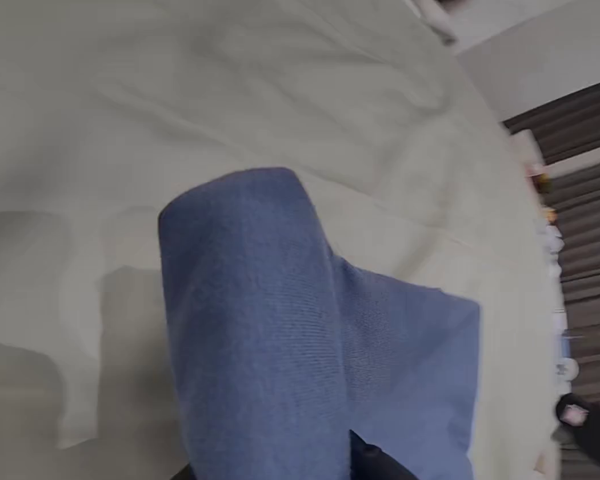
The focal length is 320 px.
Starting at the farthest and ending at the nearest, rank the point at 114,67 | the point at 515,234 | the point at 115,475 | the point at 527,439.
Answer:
the point at 515,234, the point at 527,439, the point at 114,67, the point at 115,475

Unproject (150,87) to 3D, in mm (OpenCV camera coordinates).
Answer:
(-71, -77, 139)

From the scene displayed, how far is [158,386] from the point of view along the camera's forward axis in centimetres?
10.2

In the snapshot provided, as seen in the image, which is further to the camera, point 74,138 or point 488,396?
point 488,396

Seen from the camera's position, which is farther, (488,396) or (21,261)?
(488,396)

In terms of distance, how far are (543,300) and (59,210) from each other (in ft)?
2.753

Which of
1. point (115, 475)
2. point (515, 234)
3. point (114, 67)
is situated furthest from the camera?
point (515, 234)

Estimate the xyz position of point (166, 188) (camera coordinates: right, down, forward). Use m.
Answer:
(-0.056, -0.023, 0.130)

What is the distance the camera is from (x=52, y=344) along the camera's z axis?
8.3 centimetres

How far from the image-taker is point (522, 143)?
6.065 feet

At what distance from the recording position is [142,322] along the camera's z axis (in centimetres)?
10.6

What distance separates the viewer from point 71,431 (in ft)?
0.252

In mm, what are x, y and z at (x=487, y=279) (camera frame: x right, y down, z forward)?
(231, 42, 355)

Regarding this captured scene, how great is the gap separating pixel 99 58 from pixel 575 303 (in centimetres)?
357.4

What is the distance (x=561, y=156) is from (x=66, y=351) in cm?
405.4

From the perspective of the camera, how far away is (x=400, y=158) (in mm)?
282

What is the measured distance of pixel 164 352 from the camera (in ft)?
0.354

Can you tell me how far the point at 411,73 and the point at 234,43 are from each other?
0.325 m

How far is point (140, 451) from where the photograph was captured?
0.290ft

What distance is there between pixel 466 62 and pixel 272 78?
6.645ft

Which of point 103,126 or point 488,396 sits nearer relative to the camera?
point 103,126

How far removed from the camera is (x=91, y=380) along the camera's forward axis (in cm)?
8.8

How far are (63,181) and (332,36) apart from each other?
284 millimetres
